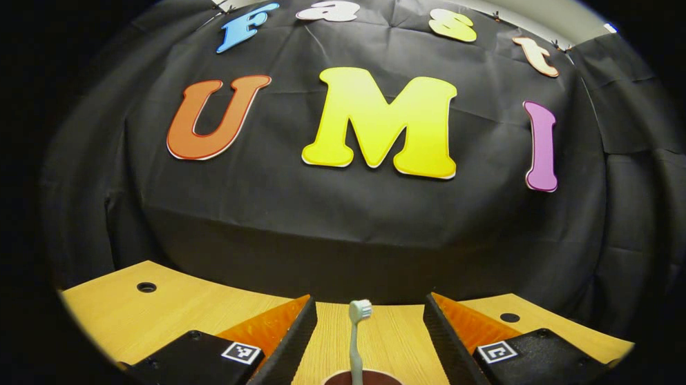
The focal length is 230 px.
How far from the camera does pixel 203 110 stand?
0.446m

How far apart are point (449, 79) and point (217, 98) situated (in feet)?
1.939

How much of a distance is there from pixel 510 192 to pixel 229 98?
0.721 meters

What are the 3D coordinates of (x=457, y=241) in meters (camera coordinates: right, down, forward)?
(0.230, 0.110, 0.392)

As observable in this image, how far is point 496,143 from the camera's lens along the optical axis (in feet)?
1.377

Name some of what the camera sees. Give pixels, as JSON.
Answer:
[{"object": "toothbrush", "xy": [357, 380]}]

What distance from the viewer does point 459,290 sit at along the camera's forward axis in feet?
1.291

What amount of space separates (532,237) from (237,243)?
2.219 feet

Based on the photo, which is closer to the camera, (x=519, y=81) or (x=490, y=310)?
(x=490, y=310)

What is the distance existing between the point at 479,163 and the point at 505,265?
0.283 m

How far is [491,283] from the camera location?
38.9cm

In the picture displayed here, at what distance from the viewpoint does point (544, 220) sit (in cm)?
39.0

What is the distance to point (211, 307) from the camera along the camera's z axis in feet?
0.965

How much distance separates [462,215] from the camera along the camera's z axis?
398 mm

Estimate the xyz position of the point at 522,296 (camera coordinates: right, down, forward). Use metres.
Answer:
(0.477, 0.316, 0.384)

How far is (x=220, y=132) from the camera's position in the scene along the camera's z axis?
1.422 feet

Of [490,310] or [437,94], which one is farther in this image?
[437,94]
